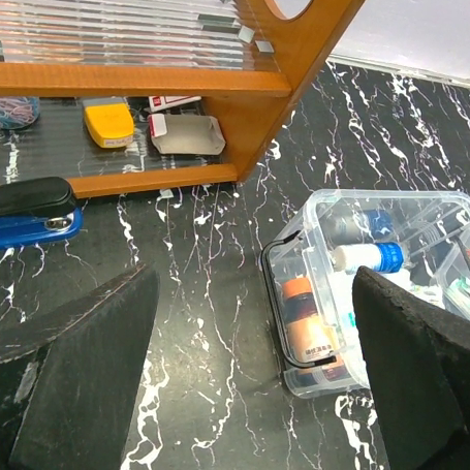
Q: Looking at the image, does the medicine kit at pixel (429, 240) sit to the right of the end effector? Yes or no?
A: Yes.
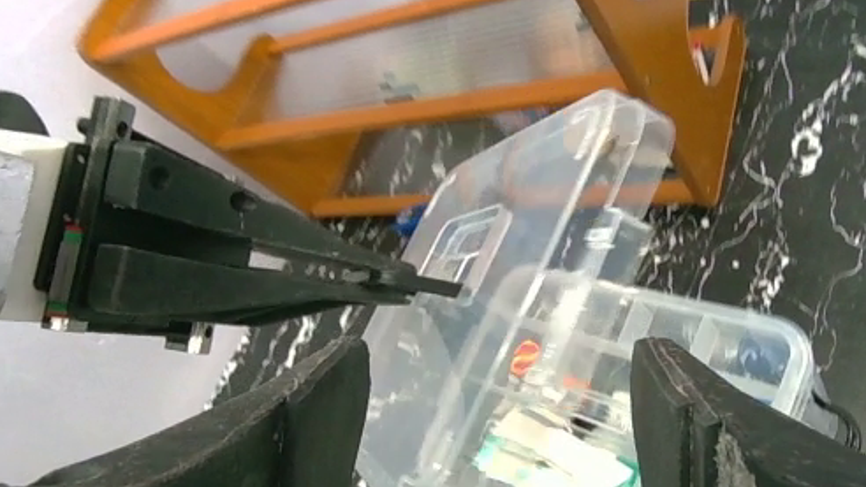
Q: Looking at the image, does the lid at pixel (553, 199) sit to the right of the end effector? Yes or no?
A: Yes.
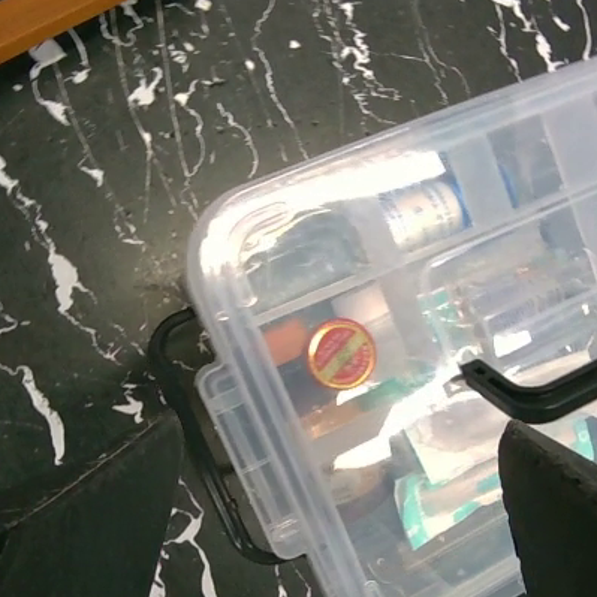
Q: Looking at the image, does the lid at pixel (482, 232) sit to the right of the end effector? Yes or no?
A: Yes.
